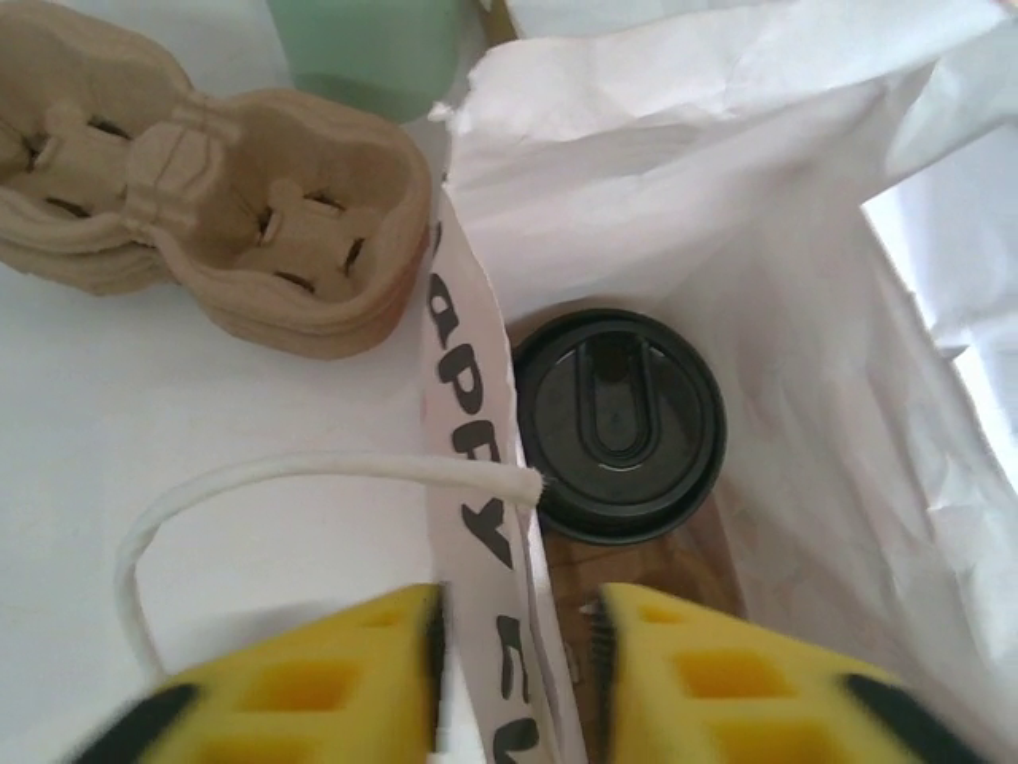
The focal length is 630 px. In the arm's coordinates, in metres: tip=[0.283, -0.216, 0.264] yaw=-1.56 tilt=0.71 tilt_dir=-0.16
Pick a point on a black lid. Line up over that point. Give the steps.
Black lid: pixel (621, 413)
Where the gripper would land: (519, 613)
Error right in the picture ≈ 0.054 m
Error up in the picture ≈ 0.054 m
Picture right, in the arm's axes = (cos(yaw), sin(yaw)) = (cos(-1.56), sin(-1.56)) = (0.011, -1.000)
Picture up, in the arm's axes = (-sin(yaw), cos(yaw)) = (1.000, 0.011)
Move = error right × picture right + error up × picture up = 0.054 × (0.011, -1.000) + 0.054 × (1.000, 0.011) = (0.055, -0.053) m
Goal = tip + move = (0.283, -0.216) + (0.055, -0.053) = (0.338, -0.269) m
Distance to move = √(0.055² + (-0.053)²) = 0.076 m
Lined up before the move (within 0.02 m)? 0.076 ≥ 0.02, so no
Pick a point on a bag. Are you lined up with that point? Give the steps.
Bag: pixel (679, 174)
Where the gripper would land: (519, 613)
Error right in the picture ≈ 0.047 m
Error up in the picture ≈ 0.099 m
Picture right, in the arm's axes = (cos(yaw), sin(yaw)) = (cos(-1.56), sin(-1.56)) = (0.011, -1.000)
Picture up, in the arm's axes = (-sin(yaw), cos(yaw)) = (1.000, 0.011)
Move = error right × picture right + error up × picture up = 0.047 × (0.011, -1.000) + 0.099 × (1.000, 0.011) = (0.100, -0.046) m
Goal = tip + move = (0.283, -0.216) + (0.100, -0.046) = (0.383, -0.262) m
Distance to move = √(0.100² + (-0.046)²) = 0.110 m
Lined up (within 0.02 m)? 0.110 ≥ 0.02, so no
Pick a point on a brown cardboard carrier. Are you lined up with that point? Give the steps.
Brown cardboard carrier: pixel (280, 202)
Where the gripper would land: (519, 613)
Error right in the picture ≈ -0.090 m
Error up in the picture ≈ 0.173 m
Picture right, in the arm's axes = (cos(yaw), sin(yaw)) = (cos(-1.56), sin(-1.56)) = (0.011, -1.000)
Picture up, in the arm's axes = (-sin(yaw), cos(yaw)) = (1.000, 0.011)
Move = error right × picture right + error up × picture up = -0.090 × (0.011, -1.000) + 0.173 × (1.000, 0.011) = (0.172, 0.092) m
Goal = tip + move = (0.283, -0.216) + (0.172, 0.092) = (0.455, -0.124) m
Distance to move = √(0.172² + 0.092²) = 0.195 m
Lined up (within 0.02 m)? 0.195 ≥ 0.02, so no
